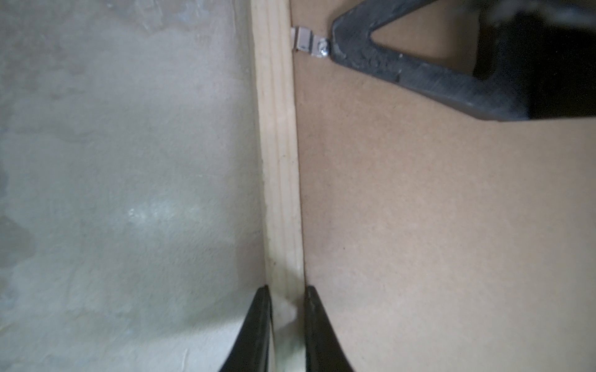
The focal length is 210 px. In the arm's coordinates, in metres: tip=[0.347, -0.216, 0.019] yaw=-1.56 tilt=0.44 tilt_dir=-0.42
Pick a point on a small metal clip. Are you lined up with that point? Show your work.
Small metal clip: pixel (306, 42)
Spot straight below the gripper: (283, 293)
Offset right in the picture ≈ 0.008 m
Offset up in the picture ≈ 0.103 m
Picture right, in the arm's axes = (cos(yaw), sin(yaw)) = (cos(-1.56), sin(-1.56)) = (0.011, -1.000)
Picture up, in the arm's axes = (-sin(yaw), cos(yaw)) = (1.000, 0.011)
Move = offset right × picture right + offset up × picture up = 0.008 × (0.011, -1.000) + 0.103 × (1.000, 0.011) = (0.103, -0.007) m
Target = tip + move = (0.347, -0.216) + (0.103, -0.007) = (0.450, -0.223) m
Distance to move = √(0.103² + (-0.007)²) = 0.103 m
Lined up (within 0.02 m)? 0.103 ≥ 0.02, so no
